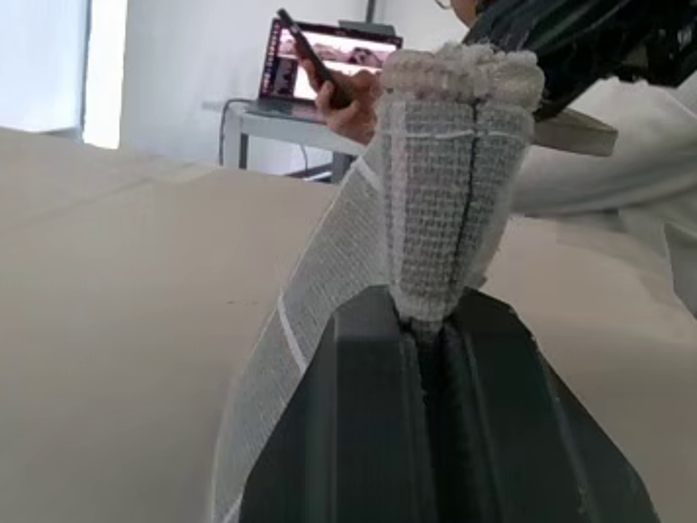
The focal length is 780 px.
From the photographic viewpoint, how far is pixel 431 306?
8.1 cm

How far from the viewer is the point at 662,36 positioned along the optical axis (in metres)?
0.208

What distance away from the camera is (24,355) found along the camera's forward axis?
27.4 centimetres

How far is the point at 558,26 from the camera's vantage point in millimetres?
187

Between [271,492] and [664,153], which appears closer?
[271,492]

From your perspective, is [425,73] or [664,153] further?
[664,153]

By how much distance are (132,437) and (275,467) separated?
0.180 m

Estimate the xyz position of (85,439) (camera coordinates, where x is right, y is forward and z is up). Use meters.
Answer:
(-0.079, 0.228, -0.053)

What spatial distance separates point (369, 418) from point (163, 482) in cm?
16.4

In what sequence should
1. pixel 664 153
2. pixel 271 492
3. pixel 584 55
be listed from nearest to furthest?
pixel 271 492 < pixel 584 55 < pixel 664 153

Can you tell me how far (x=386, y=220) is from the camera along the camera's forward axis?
3.29 inches

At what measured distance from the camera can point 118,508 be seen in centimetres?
19.9

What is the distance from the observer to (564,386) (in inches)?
2.82

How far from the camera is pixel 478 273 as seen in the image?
84 mm

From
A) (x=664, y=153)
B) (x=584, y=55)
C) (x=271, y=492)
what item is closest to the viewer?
(x=271, y=492)

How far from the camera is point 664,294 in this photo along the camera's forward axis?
490 mm

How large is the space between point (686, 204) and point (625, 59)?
2.101 feet

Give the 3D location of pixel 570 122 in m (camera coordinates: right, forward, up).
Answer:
(0.064, 0.224, 0.041)

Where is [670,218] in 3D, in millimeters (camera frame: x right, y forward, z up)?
(331, 793, 44)

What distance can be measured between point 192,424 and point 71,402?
0.131 feet

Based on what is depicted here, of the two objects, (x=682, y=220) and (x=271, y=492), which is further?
(x=682, y=220)
